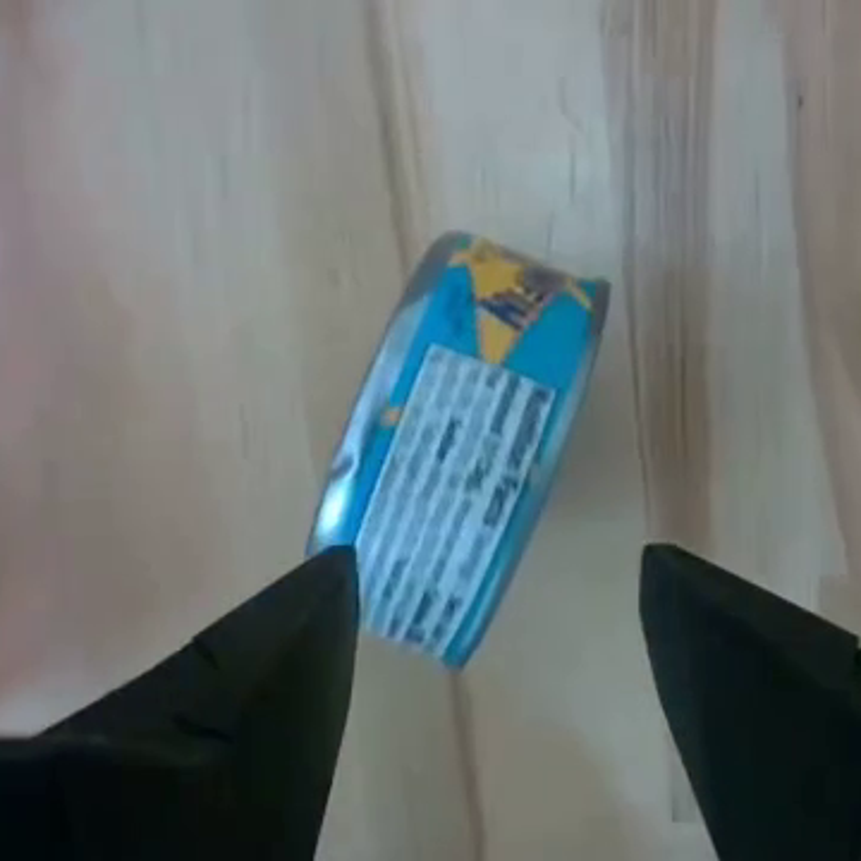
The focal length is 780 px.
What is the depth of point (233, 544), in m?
0.216
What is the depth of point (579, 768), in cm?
22.0
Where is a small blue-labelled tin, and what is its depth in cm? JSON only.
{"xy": [465, 455], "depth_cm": 12.3}
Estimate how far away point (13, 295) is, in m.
0.209
